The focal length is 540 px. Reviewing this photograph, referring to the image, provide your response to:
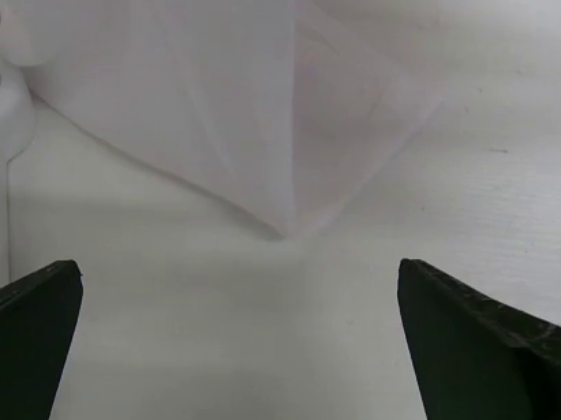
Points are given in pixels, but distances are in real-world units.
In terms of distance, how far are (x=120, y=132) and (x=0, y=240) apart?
0.225ft

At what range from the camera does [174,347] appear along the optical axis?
8.19 inches

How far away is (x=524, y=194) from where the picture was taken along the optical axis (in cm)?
26.4

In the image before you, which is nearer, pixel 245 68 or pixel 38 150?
pixel 245 68

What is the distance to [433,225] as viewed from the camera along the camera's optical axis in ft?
0.82

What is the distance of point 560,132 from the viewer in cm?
28.9

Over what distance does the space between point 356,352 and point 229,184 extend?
0.09m

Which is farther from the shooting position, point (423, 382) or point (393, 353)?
point (393, 353)

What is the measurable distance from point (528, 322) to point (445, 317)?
0.066ft

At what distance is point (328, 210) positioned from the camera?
0.812 feet

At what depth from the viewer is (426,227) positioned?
249 millimetres

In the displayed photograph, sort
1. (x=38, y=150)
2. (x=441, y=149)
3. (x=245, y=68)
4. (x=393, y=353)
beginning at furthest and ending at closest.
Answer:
(x=441, y=149) > (x=38, y=150) > (x=393, y=353) > (x=245, y=68)

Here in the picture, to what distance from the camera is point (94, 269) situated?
22.2cm

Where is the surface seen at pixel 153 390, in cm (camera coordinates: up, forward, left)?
(-6.8, 19.9, 4.8)

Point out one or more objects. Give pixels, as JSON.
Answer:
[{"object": "sheer white garment", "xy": [186, 42]}]

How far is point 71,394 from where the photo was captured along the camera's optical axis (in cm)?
19.5

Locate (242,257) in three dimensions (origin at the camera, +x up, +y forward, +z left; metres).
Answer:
(-0.020, 0.232, 0.017)

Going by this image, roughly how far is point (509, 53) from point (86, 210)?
0.26 m
